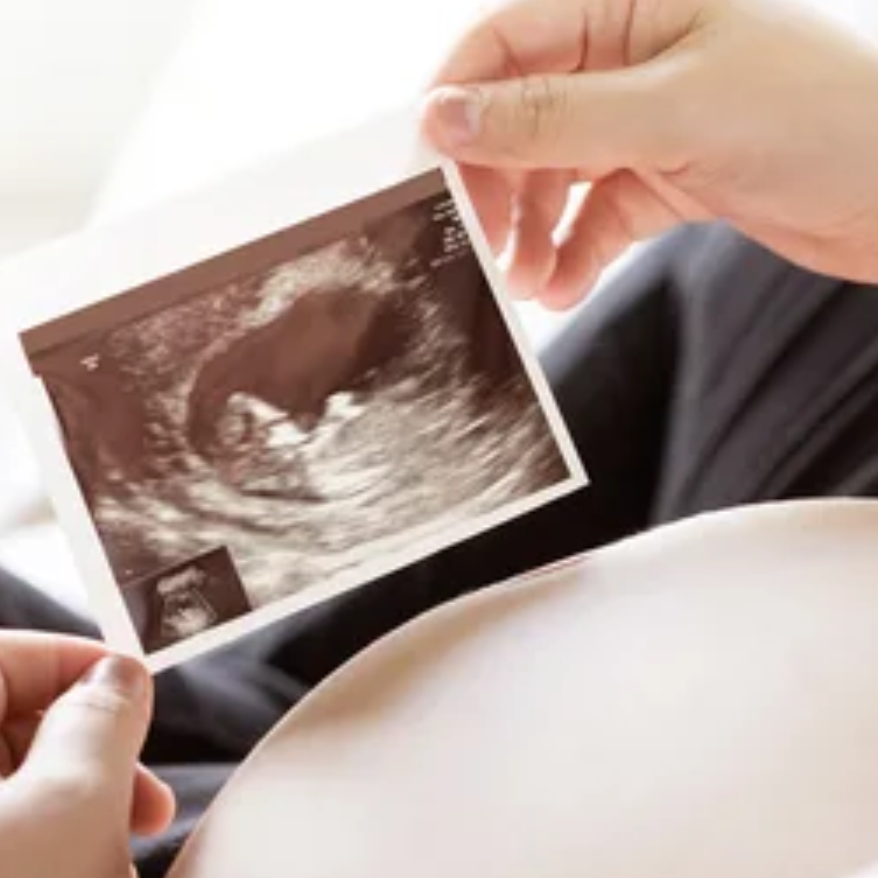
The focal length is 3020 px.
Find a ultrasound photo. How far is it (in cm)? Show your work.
Pixel: (295, 411)
Edge pixels: (78, 487), (512, 334)
Size in the image = sqrt((512 - 78)**2 + (487 - 334)**2) = 460 px
True size ~ 9.5 cm
Distance from the camera = focal length * true size / size in the image = 3020 * 9.5 / 460 = 62.4 cm
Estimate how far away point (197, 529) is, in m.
0.619
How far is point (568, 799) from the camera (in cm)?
56.2
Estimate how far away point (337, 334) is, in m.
0.626
